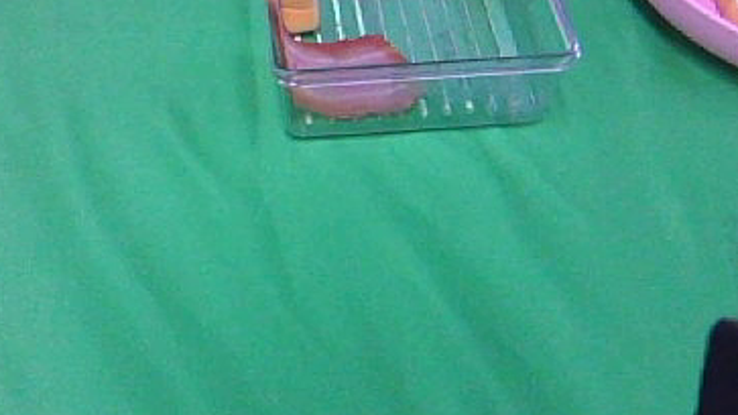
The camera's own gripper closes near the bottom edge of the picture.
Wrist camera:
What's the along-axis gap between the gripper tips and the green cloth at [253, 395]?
approximately 21.8 centimeters
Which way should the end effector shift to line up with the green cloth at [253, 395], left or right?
left
